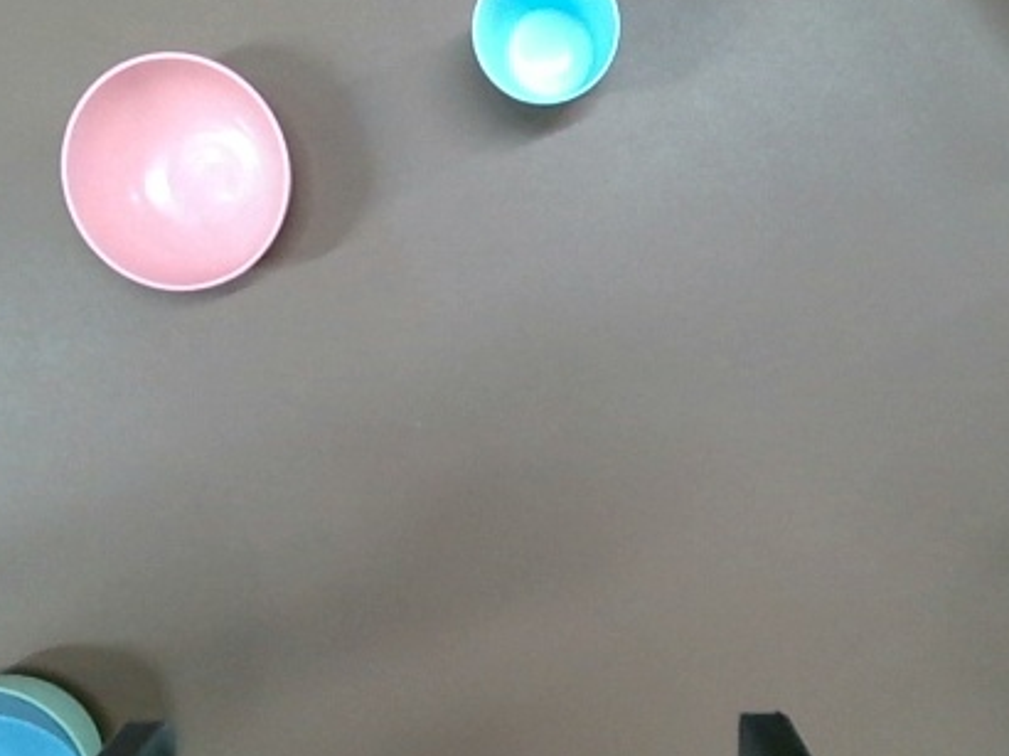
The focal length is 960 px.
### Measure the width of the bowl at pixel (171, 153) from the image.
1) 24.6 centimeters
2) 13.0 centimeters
2

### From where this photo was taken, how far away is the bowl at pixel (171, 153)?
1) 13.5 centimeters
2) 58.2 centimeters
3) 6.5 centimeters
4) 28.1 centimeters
2

